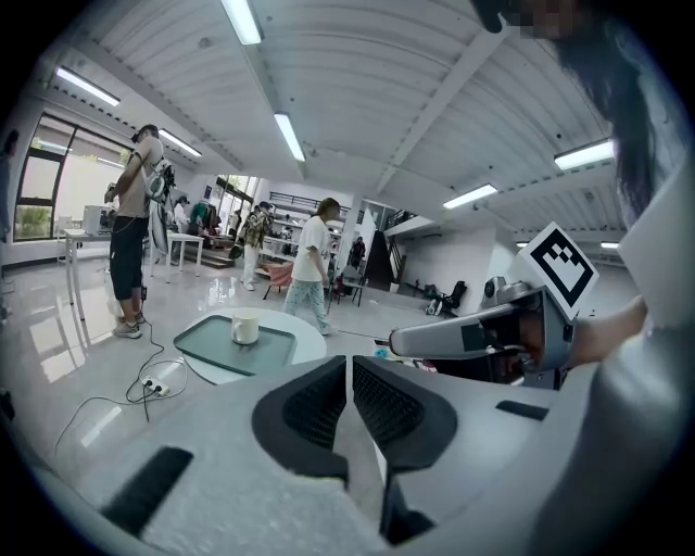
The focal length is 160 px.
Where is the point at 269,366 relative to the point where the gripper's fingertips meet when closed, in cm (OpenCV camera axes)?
(-21.7, 18.6, 27.0)

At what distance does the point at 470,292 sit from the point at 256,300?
504.2 cm

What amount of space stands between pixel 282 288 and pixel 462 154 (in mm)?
3921

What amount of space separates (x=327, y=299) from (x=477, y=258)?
13.661 feet

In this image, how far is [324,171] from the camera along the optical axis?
11.324 feet

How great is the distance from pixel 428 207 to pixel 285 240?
12.408 ft

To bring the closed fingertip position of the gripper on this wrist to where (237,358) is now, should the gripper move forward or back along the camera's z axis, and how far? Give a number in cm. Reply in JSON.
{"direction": "forward", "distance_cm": 25.2}

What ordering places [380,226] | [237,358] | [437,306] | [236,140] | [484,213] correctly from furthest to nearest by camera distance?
[380,226], [437,306], [484,213], [236,140], [237,358]

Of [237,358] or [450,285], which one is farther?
[450,285]

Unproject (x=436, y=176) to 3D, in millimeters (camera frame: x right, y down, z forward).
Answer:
(1628, -1870, 2556)

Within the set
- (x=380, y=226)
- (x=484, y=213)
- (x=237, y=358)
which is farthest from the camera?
(x=380, y=226)

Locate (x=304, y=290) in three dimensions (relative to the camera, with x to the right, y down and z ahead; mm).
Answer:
(-451, 141, 1655)

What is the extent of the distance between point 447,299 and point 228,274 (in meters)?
5.66

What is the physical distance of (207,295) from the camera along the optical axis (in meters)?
1.93

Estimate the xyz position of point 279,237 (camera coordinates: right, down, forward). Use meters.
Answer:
(-1.646, -0.951, 3.703)

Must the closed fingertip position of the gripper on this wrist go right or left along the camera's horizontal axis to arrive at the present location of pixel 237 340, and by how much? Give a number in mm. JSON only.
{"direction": "left", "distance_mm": 337}

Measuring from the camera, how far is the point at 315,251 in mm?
1496

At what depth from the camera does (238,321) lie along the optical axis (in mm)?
410

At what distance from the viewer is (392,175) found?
3000 millimetres

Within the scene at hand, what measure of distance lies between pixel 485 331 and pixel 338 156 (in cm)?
361.6

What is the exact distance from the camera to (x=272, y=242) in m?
3.64

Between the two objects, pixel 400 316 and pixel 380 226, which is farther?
pixel 380 226

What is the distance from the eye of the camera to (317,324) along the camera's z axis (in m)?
2.14

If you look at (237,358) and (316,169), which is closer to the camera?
(237,358)

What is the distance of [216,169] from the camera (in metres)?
3.30

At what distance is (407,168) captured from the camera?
2551 millimetres

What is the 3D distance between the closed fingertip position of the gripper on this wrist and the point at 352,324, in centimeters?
242.7
